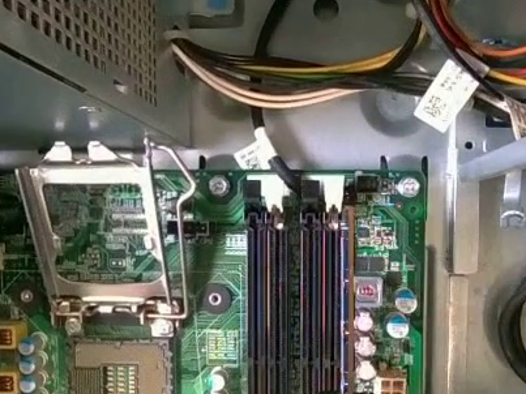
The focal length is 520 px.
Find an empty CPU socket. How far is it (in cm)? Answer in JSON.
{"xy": [108, 388], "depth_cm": 20.3}
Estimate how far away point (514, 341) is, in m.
0.208
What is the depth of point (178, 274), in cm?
19.7
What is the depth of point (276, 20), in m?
0.201
